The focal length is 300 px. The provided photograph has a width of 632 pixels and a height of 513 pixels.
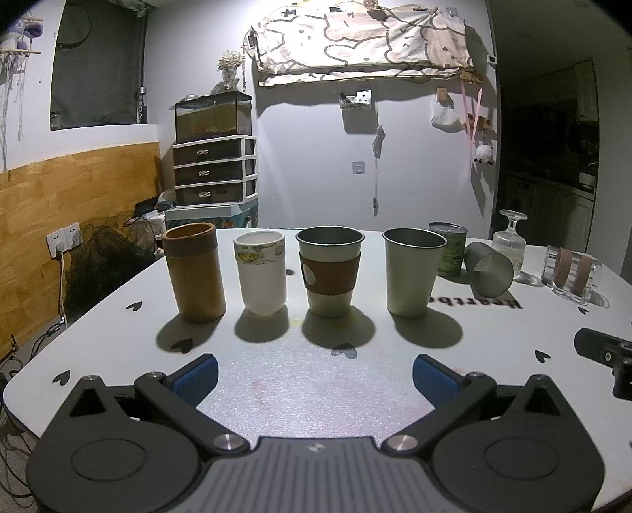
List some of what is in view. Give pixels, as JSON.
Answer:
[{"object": "green can", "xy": [449, 249]}]

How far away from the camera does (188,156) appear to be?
1.085m

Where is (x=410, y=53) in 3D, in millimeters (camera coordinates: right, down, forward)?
(412, -1016, 922)

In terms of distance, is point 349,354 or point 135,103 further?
point 135,103

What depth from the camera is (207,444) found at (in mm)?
58

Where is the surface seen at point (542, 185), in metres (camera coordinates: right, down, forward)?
(2.055, -0.930, 1.962)

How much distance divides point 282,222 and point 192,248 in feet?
3.638

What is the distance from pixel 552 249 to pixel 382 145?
3.081 ft

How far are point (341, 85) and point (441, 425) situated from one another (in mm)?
1364

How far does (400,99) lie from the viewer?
3.485 feet

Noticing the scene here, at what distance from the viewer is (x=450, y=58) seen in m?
0.886

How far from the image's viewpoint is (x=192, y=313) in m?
0.368

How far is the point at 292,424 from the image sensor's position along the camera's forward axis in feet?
0.765

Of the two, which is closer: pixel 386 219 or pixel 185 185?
pixel 185 185

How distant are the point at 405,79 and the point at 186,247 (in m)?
1.236

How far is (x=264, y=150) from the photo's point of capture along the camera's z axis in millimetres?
1261

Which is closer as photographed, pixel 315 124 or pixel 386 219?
pixel 315 124

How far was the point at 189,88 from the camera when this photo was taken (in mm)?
1136
